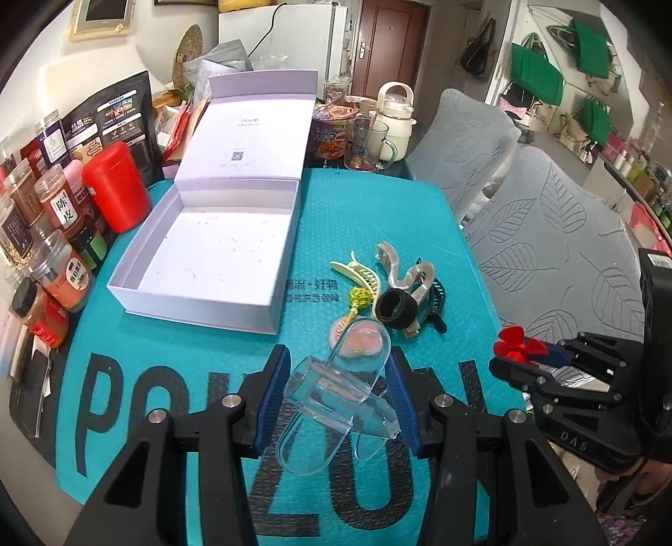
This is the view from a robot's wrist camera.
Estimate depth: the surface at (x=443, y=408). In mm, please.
I'd say 72 millimetres.
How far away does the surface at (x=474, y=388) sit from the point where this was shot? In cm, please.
The depth is 25.3 centimetres.
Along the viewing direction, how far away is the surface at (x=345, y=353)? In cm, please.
Roughly 11.1 centimetres.
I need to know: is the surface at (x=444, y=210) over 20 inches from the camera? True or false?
False.
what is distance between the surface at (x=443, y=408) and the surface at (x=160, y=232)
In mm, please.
~423 millimetres
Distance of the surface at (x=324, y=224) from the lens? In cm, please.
39.0 centimetres from the camera.
